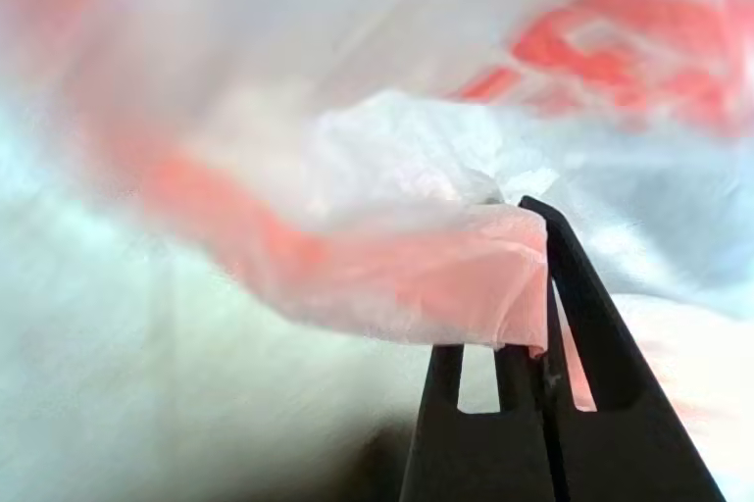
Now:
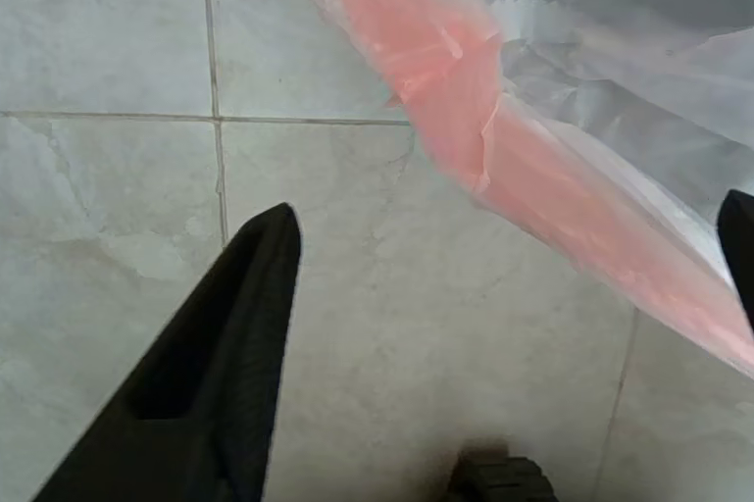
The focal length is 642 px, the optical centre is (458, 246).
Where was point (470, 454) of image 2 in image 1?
[382, 432]
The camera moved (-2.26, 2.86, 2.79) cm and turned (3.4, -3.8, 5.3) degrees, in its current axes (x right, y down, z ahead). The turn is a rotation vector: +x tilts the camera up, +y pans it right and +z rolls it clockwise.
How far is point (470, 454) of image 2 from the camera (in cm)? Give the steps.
Match in image 1: (382, 432)
Lens distortion: small
With the camera's turn undone = (382, 432) rotated by (-3.4, 3.8, -5.3) degrees = (443, 477)
Parallax in x = 443 - 470 = -27 px
Pixels from centre = 443 - 458 = -15 px
Depth = (focal length * move right - pixels from centre * move ahead) / parallax = (642 * (-2.26) - (-15) * 2.79) / (-27) = (-1450.92 - (-41.85)) / (-27) = -1409.07 / (-27) = 52.2 cm
